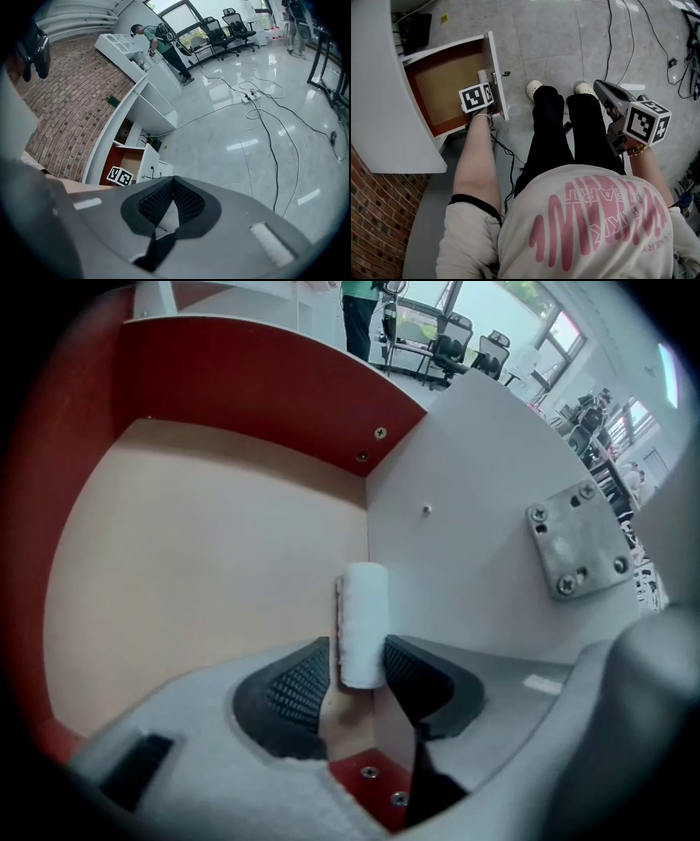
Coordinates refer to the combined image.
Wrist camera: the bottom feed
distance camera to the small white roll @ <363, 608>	10.2cm
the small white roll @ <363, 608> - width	3.5cm
